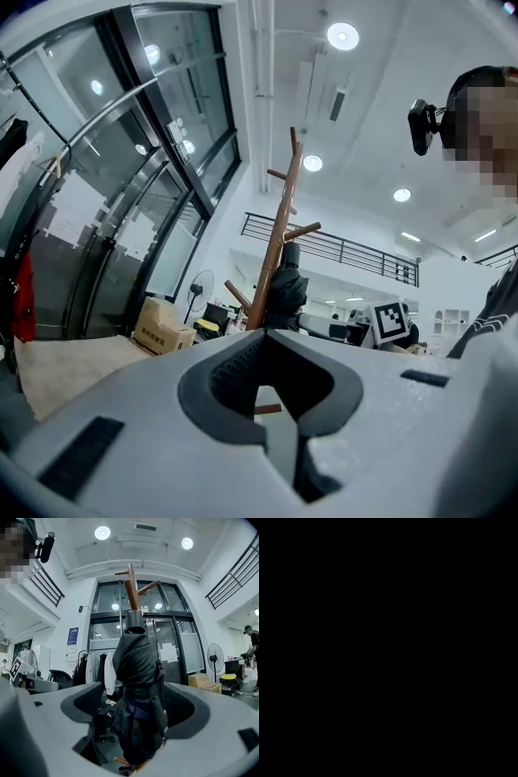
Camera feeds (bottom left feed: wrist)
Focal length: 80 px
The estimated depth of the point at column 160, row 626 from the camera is 7 ft.
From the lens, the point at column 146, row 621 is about 7 ft away.
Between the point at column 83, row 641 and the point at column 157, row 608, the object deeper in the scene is the point at column 157, row 608.
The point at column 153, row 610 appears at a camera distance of 7 ft.
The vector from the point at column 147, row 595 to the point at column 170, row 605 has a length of 3 ft.
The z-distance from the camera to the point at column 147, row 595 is 8 ft.
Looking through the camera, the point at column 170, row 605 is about 7 ft away.
